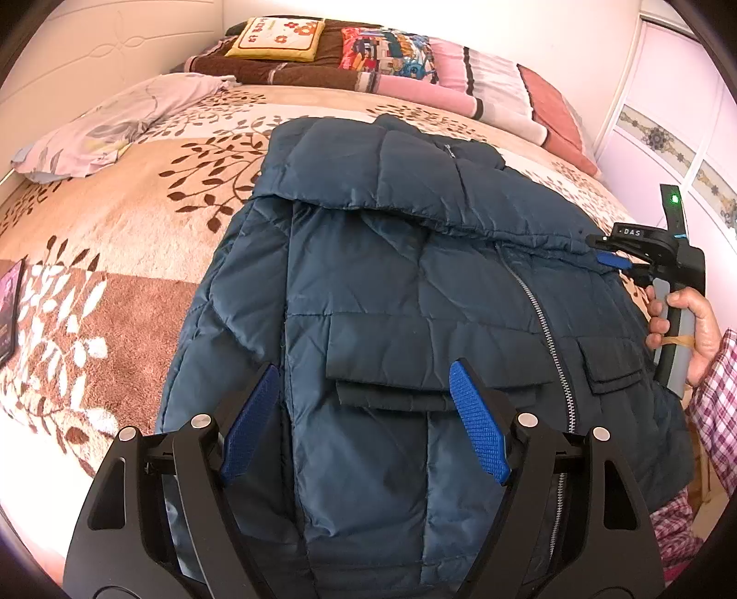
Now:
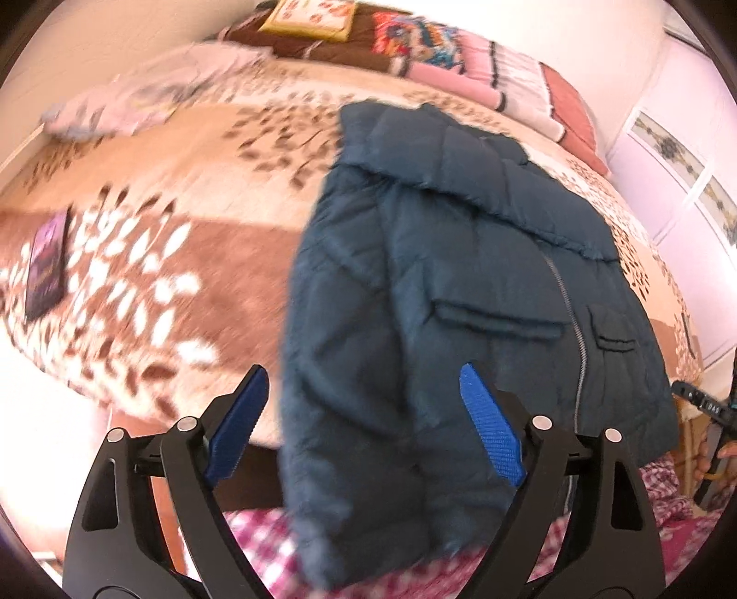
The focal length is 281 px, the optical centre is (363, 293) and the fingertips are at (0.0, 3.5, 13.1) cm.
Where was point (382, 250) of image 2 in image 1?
[278, 305]
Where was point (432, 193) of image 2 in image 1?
[363, 215]
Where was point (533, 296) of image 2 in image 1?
[496, 340]
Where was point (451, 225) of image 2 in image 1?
[381, 256]
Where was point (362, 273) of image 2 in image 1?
[245, 340]
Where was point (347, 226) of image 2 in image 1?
[239, 278]
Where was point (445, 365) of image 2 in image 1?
[344, 462]
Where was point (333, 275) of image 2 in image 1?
[210, 344]
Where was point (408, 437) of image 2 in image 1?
[296, 544]
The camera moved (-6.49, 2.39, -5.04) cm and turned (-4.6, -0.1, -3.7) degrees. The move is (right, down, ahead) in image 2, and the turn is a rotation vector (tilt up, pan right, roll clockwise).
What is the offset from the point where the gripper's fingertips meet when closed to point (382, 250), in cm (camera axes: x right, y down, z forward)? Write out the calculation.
Match in image 1: (278, 305)
Lens distortion: small
Without the rotation = (278, 305) rotated by (4.6, 0.1, 3.7) degrees = (279, 277)
Shift in x = 279 - 382 = -103 px
Pixels from centre = 279 - 363 = -84 px
Depth = (focal length * move right - pixels from centre * move ahead) / shift = (281 * (-6.49) - (-84) * (-5.04)) / (-103) = (-1823.69 - 423.36) / (-103) = -2247.05 / (-103) = 21.8 cm
Right of the camera = (x - centre x) * depth / focal length = (382 - 363) * 21.8 / 281 = 1.5 cm
Down from the camera = (y - centre y) * depth / focal length = (250 - 293) * 21.8 / 281 = -3.3 cm
From the fingertips = (right, down, depth) - fingertips = (1.5, -3.3, 21.8) - (0.0, 3.5, 13.1) = (1.5, -6.8, 8.7) cm
Between the fingers? no
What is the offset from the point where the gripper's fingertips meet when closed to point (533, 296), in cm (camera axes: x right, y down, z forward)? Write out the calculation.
Match in image 1: (496, 340)
Lens distortion: too large to triangulate
Estimated depth: about 20.8 cm
Right of the camera: about 14.5 cm
Down from the camera: about 0.3 cm
From the fingertips = (right, down, depth) - fingertips = (14.5, 0.3, 20.8) - (0.0, 3.5, 13.1) = (14.5, -3.2, 7.7) cm
Between the fingers? no
